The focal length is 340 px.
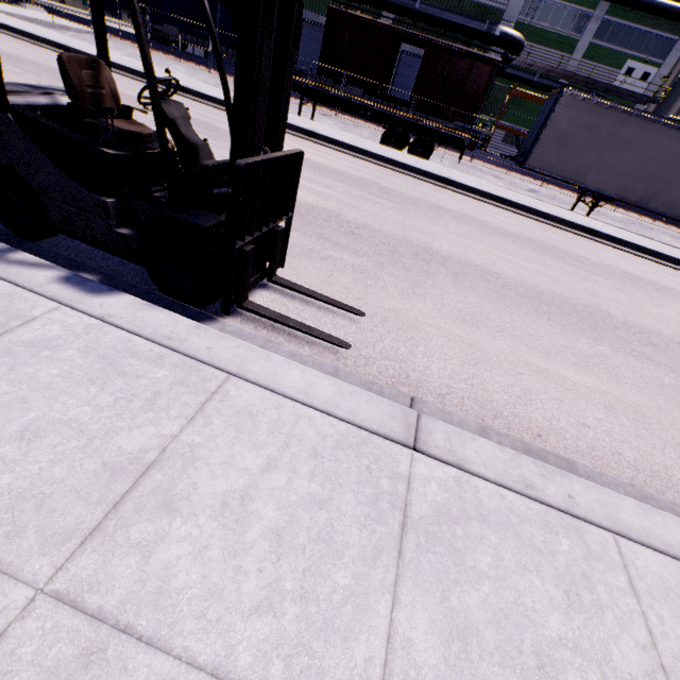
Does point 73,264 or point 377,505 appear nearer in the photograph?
point 377,505

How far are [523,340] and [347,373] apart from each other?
2.65m

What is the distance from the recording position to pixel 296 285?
11.9 ft

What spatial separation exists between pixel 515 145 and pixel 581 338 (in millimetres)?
36293

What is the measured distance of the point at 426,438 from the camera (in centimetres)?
218

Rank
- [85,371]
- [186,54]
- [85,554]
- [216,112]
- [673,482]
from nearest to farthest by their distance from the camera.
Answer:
[85,554] < [85,371] < [673,482] < [216,112] < [186,54]

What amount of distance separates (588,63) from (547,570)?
162 feet

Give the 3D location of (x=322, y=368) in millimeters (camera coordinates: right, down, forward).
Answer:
(-143, 230, 2771)

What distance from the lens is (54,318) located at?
2.19 m

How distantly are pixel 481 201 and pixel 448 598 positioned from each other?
12.0m

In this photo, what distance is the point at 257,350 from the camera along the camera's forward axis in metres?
2.41

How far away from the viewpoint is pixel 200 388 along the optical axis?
6.74 ft

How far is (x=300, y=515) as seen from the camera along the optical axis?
5.33ft

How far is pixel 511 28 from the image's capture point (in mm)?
22797

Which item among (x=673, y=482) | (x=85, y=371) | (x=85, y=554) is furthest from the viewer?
(x=673, y=482)

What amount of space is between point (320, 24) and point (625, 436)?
1332 inches

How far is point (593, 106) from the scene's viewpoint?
12672 mm

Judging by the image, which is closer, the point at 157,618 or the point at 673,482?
the point at 157,618

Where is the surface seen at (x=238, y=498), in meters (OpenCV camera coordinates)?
(-0.48, 0.75, 1.61)

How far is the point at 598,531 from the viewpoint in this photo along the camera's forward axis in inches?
78.5

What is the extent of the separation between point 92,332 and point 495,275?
18.8ft

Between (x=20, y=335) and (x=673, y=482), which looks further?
(x=673, y=482)

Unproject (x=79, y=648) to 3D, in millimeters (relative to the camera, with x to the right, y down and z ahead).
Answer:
(-854, 1011, 1113)
